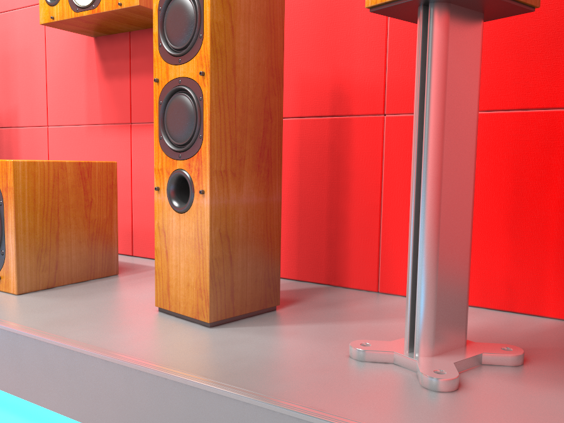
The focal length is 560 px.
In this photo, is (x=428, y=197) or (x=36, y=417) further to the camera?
(x=36, y=417)

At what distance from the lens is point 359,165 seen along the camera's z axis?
5.22 ft

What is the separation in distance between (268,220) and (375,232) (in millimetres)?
387

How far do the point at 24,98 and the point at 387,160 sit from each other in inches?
66.4

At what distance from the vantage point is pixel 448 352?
1022 mm

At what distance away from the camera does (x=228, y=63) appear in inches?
47.4

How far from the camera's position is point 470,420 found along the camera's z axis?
798mm

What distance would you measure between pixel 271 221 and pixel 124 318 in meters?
0.41

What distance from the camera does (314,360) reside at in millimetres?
1031

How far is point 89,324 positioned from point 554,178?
3.70ft

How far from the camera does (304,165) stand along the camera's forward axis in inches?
66.5

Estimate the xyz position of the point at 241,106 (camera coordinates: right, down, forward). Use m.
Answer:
(-0.09, -0.23, 1.24)

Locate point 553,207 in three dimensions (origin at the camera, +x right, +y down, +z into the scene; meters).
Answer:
(0.65, -0.01, 1.33)

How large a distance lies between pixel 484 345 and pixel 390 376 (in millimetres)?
228

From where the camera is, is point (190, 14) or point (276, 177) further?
point (276, 177)

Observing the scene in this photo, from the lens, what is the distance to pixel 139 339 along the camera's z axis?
1134mm

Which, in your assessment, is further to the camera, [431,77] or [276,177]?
[276,177]

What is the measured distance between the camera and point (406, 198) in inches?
60.0

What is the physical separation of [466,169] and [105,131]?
155cm

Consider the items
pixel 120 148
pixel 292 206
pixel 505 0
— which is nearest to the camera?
pixel 505 0

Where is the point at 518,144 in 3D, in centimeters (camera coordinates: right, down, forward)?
(58, -16, 136)

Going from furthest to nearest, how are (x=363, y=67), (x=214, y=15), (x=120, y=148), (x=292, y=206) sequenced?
1. (x=120, y=148)
2. (x=292, y=206)
3. (x=363, y=67)
4. (x=214, y=15)

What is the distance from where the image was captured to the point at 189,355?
105 centimetres
